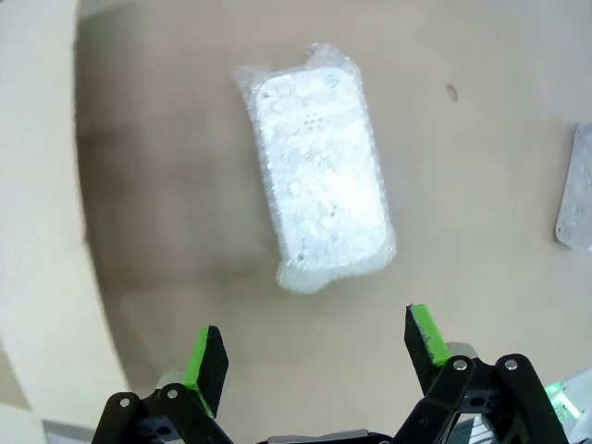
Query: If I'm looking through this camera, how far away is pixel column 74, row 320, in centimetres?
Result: 17.2 cm.
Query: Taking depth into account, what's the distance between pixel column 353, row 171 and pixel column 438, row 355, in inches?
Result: Roughly 5.6 in.
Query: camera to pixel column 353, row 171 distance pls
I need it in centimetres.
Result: Approximately 22.1 cm.
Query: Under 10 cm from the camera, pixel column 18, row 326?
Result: No
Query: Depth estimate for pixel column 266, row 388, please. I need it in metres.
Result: It's 0.301 m away.
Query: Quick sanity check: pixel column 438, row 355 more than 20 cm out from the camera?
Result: No
